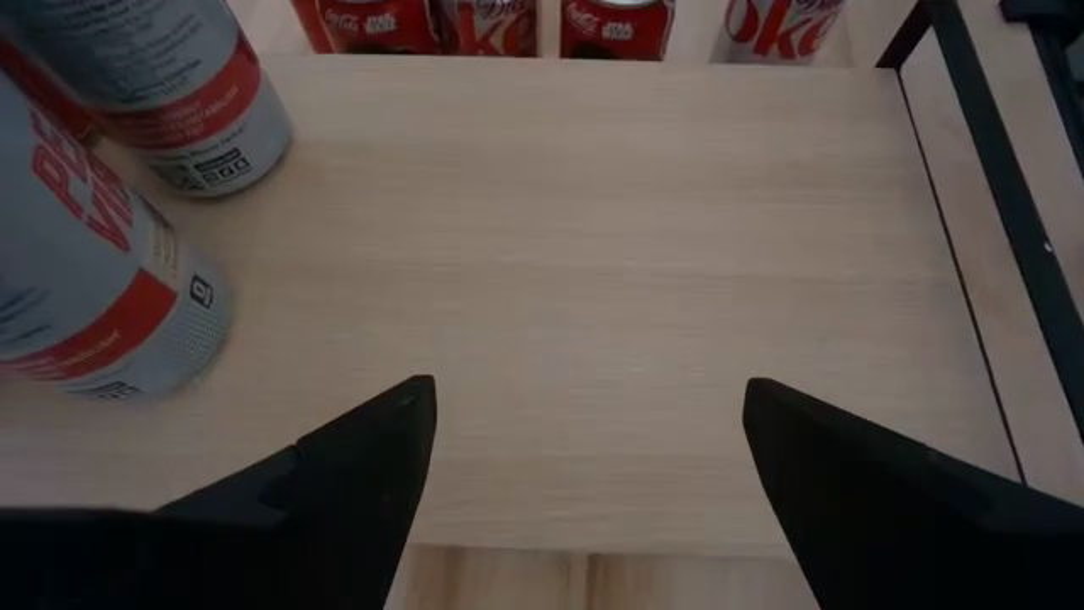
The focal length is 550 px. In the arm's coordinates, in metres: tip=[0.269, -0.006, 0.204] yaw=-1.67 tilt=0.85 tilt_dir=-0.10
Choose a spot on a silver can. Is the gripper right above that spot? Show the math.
Silver can: at (773, 33)
Going straight down, the gripper lands at: (579, 476)
Error right in the picture ≈ 0.126 m
Error up in the picture ≈ 0.268 m
Picture right, in the arm's axes = (cos(yaw), sin(yaw)) = (cos(-1.67), sin(-1.67)) = (-0.099, -0.995)
Picture up, in the arm's axes = (-sin(yaw), cos(yaw)) = (0.995, -0.099)
Move = error right × picture right + error up × picture up = 0.126 × (-0.099, -0.995) + 0.268 × (0.995, -0.099) = (0.254, -0.152) m
New position = tip + move = (0.269, -0.006) + (0.254, -0.152) = (0.523, -0.158) m
Distance to move = √(0.254² + (-0.152)²) = 0.296 m
Lined up (within 0.02 m)? 0.296 ≥ 0.02, so no
